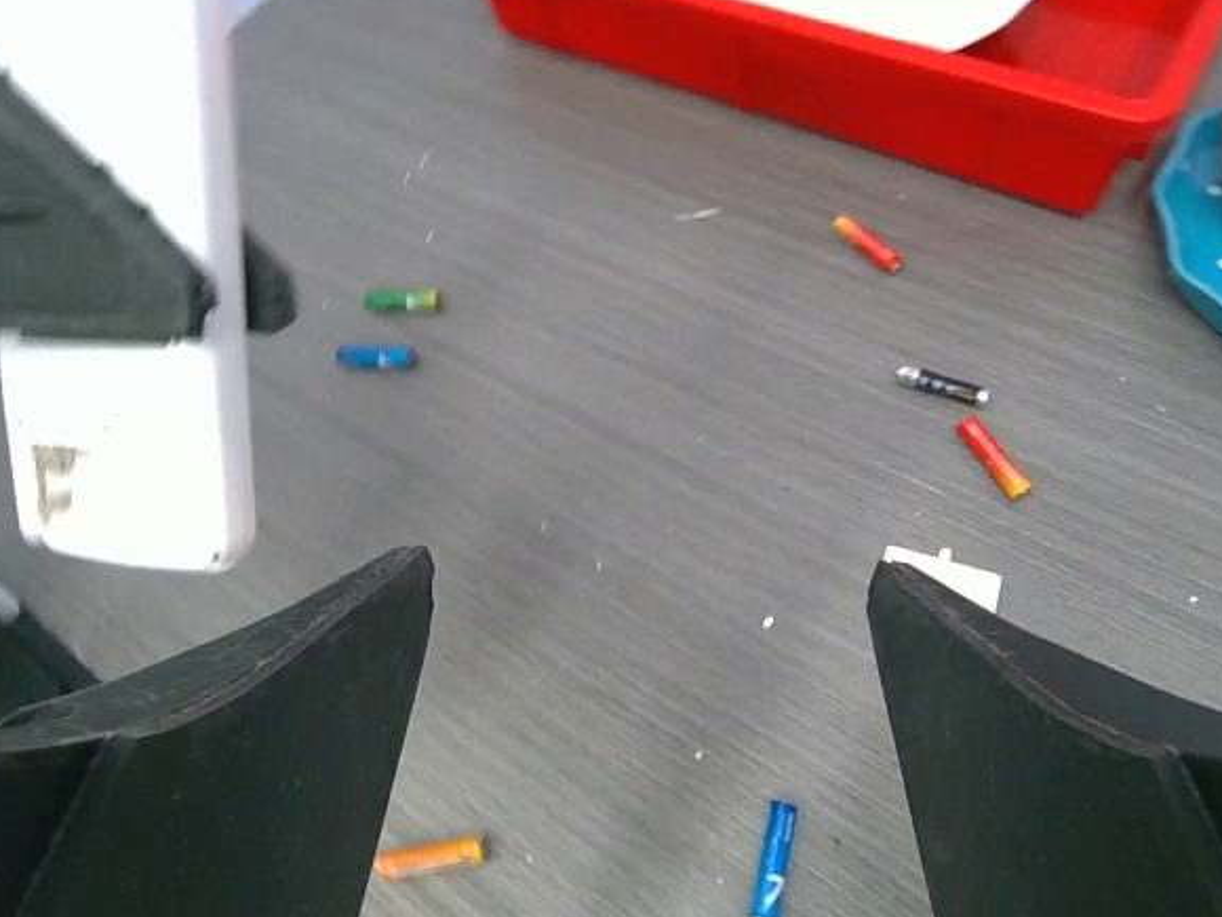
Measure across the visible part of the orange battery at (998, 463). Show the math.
Physical size ≈ 4.2 cm
Opposite edges: (964, 420), (1023, 495)
Apparent size = √((1023 − 964)² + (495 − 420)²) = 95 px
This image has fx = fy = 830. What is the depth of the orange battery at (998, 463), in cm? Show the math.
Depth = focal length × physical size / apparent size = 830 × 4.2 / 95 = 36.7 cm
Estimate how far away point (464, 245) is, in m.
0.479
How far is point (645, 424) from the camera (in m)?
0.406
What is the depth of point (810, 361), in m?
0.409
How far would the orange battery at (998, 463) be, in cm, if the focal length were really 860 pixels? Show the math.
Depth = focal length × physical size / apparent size = 860 × 4.2 / 95 = 38.0 cm
